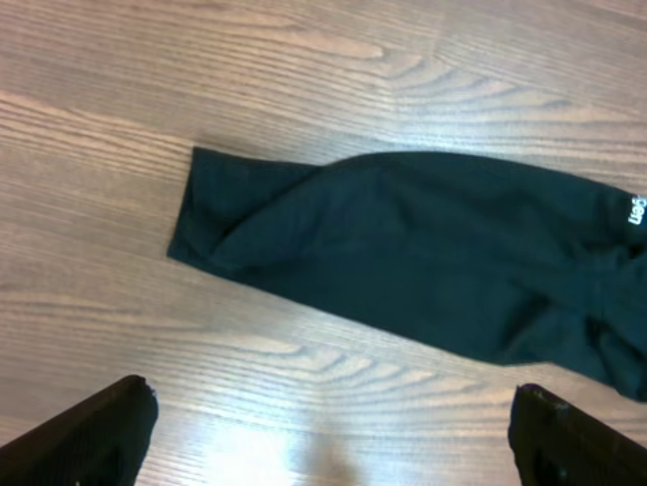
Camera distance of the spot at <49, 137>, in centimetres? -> Its depth is about 39 centimetres.
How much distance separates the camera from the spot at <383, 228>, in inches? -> Estimated at 16 inches.
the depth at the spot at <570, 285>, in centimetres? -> Somewhere near 40 centimetres.
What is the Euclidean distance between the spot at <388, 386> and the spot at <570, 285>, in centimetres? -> Estimated: 20 centimetres.
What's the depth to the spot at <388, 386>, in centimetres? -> Depth: 42 centimetres.
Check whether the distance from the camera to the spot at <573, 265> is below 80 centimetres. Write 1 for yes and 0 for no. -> 1
